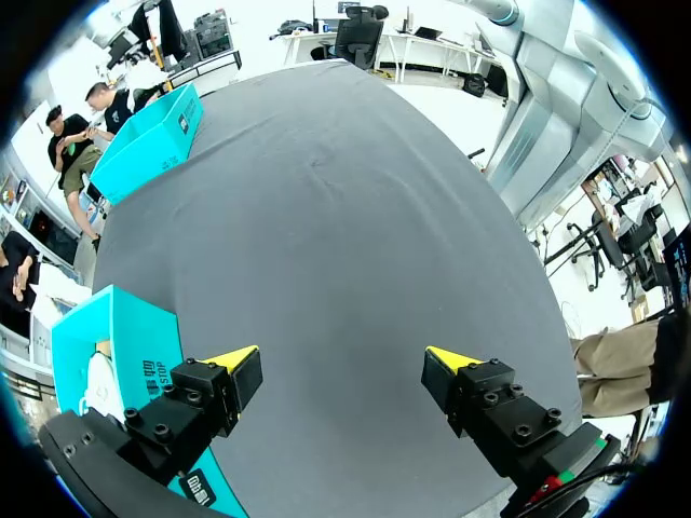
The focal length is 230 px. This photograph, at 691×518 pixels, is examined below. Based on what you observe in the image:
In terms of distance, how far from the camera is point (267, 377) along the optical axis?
260mm

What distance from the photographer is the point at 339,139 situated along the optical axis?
0.450 m

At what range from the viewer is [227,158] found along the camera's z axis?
0.433 metres

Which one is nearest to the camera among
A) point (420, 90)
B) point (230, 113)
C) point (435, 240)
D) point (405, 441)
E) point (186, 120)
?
point (405, 441)

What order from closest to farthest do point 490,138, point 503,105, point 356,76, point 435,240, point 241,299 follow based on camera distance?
point 241,299 < point 435,240 < point 356,76 < point 490,138 < point 503,105

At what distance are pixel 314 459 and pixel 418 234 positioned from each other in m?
0.365

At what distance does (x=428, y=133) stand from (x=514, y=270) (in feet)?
1.259

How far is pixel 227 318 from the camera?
0.290 metres

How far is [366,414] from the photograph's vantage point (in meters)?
0.242

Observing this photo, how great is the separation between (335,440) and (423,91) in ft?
10.651

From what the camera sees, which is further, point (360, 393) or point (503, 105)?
point (503, 105)

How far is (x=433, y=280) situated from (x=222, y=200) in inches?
15.56

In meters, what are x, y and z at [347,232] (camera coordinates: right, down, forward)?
(0.005, -0.049, 0.349)

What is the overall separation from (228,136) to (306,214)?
0.366 m

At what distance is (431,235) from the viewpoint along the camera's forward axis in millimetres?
349

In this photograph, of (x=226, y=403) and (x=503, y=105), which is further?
(x=503, y=105)

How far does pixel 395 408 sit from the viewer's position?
0.245 metres

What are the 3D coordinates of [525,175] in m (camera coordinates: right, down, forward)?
(0.588, -0.289, 0.521)

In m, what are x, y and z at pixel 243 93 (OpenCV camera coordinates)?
(-0.372, -0.637, 0.608)

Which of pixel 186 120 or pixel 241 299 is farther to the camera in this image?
pixel 186 120

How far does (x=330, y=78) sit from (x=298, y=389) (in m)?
0.935

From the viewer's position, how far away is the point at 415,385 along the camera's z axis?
0.844 feet

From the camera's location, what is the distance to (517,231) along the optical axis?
0.360 meters
